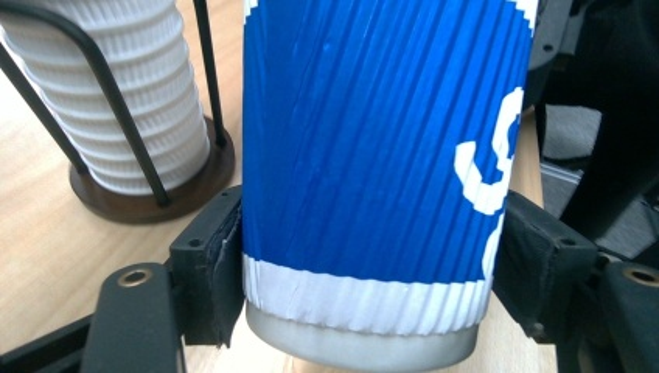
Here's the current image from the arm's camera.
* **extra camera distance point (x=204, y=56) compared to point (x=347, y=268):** 140mm.
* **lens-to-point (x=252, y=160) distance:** 64mm.
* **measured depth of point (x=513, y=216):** 78mm.
